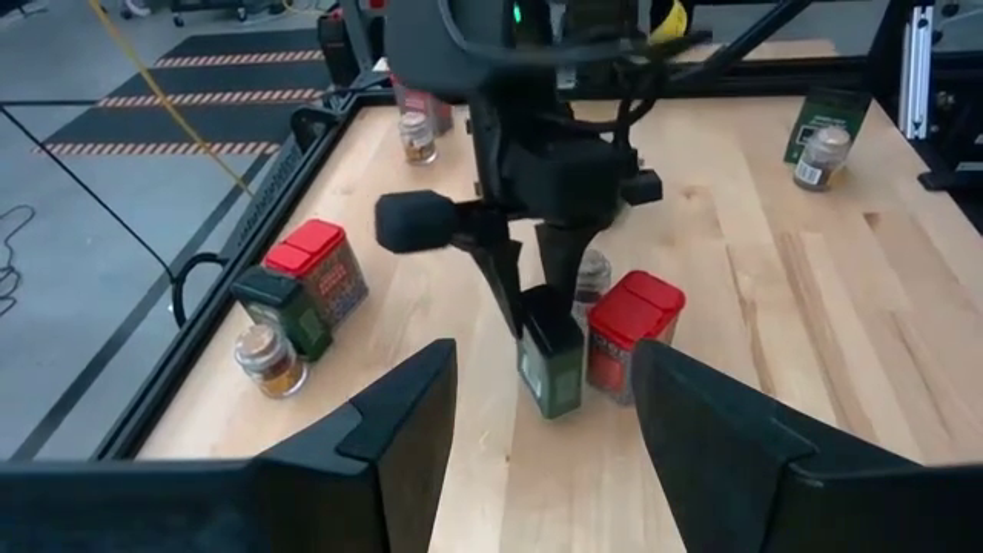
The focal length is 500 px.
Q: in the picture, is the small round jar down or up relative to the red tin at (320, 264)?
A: Down.
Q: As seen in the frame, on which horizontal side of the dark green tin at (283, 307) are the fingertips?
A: Right.
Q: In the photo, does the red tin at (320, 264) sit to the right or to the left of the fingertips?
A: Left.
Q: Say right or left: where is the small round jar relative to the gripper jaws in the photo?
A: Left.
